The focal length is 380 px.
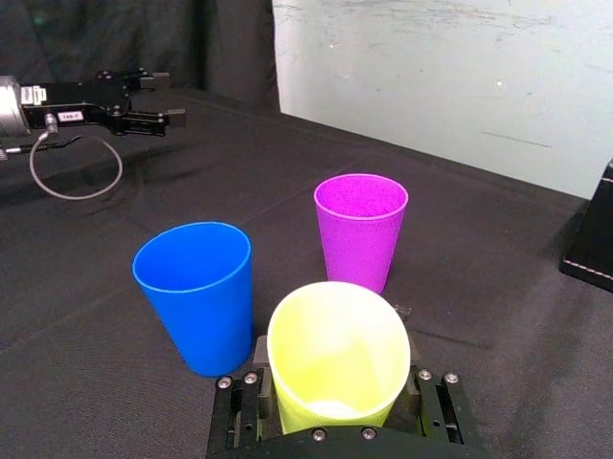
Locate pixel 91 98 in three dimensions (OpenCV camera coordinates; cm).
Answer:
(-22.4, -14.1, 38.2)

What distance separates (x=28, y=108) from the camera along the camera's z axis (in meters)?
0.355

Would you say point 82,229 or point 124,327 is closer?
point 124,327

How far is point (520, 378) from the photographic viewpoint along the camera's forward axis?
0.229 meters

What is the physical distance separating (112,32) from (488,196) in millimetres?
758

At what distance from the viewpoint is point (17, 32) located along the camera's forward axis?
0.646 m

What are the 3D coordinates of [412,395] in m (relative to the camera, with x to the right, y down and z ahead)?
(0.042, 0.066, 0.154)

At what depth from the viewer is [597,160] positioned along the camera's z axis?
1.943ft

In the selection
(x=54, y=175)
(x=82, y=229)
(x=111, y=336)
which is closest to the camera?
(x=111, y=336)

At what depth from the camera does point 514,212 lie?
0.383 meters

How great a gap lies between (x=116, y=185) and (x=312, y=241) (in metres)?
0.271

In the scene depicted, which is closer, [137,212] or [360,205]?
[360,205]

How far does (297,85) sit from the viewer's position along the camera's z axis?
3.321ft

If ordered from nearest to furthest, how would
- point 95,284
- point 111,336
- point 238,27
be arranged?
point 111,336, point 95,284, point 238,27

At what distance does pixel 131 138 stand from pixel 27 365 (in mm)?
438

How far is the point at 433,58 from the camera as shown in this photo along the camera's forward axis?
0.717 m

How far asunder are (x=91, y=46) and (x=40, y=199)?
44.5 centimetres

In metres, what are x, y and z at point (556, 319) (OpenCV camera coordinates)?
(0.175, 0.060, 0.266)

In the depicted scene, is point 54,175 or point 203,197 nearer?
point 203,197

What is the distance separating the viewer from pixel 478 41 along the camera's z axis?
64.7cm

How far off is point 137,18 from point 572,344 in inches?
34.91

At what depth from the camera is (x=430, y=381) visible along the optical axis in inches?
6.12
